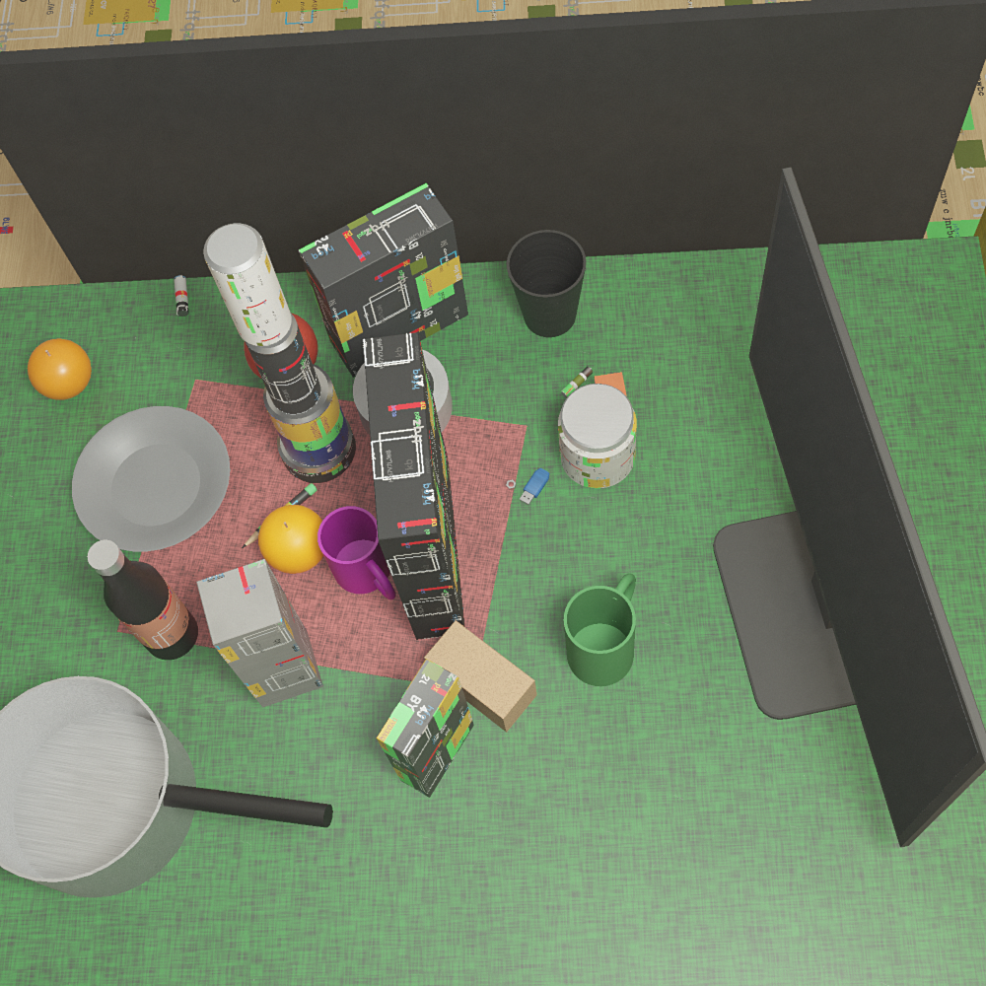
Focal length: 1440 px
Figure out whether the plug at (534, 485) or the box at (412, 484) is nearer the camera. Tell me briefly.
Looks like the box.

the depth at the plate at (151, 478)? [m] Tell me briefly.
Depth: 1.64 meters.

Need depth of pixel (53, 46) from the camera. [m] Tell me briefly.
Pixel (53, 46) sits about 2.90 meters away.

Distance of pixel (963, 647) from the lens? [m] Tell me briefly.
1.49 meters from the camera.

